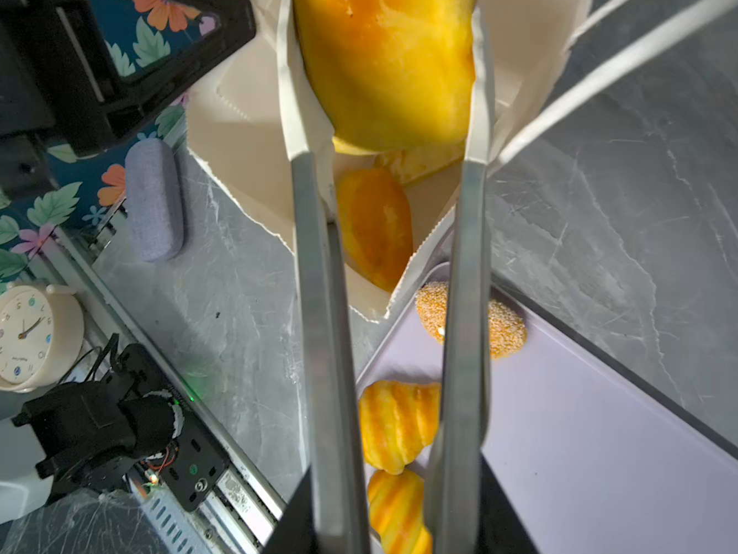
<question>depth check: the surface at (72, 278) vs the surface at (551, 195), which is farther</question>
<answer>the surface at (72, 278)</answer>
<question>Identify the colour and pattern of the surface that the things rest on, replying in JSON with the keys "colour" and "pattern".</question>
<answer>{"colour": "grey", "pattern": "marbled"}</answer>
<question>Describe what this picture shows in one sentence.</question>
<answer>A gripper holds a yellow-orange bread-like item over an open pale paper bag, beside a light purple tray with more bread-like items, while a small round clock and some robot hardware sit off to the left.</answer>
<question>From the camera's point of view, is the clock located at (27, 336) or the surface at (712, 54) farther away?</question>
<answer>the clock located at (27, 336)</answer>
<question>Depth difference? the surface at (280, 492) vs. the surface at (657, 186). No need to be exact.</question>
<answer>~80 mm</answer>
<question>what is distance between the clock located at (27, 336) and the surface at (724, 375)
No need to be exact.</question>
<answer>~793 mm</answer>
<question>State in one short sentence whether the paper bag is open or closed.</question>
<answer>The paper bag is open.</answer>
